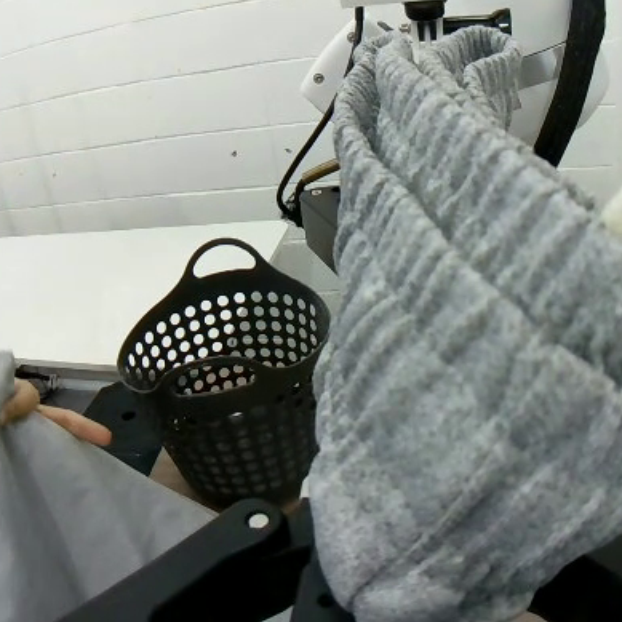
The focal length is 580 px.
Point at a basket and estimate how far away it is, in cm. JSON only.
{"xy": [218, 360], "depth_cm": 75.4}
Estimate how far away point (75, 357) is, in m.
0.95
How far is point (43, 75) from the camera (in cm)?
167.5
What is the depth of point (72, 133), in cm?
174.2
